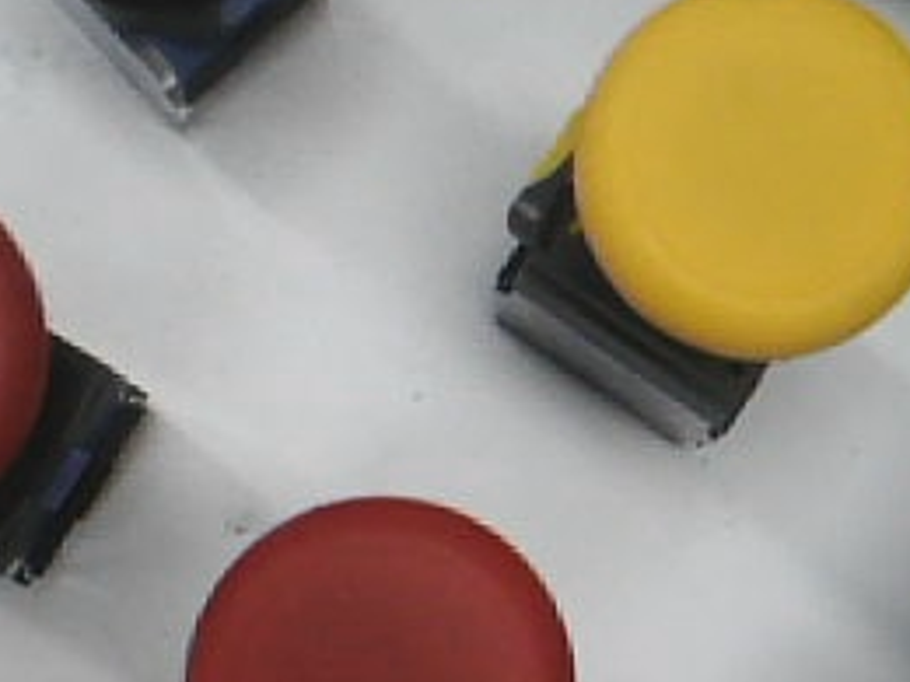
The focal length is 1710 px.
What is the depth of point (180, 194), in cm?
24.1
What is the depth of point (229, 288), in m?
0.241
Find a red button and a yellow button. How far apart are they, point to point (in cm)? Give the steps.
Red button: pixel (379, 659), depth ≈ 16.6 cm
Yellow button: pixel (761, 134), depth ≈ 17.2 cm
Gap across the image ≈ 6.4 cm
Depth gap = 17.2 - 16.6 = 0.6 cm
Total distance = √(gap across the image² + depth gap²) = √(6.4² + 0.6²) = 6.4 cm
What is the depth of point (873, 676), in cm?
24.7
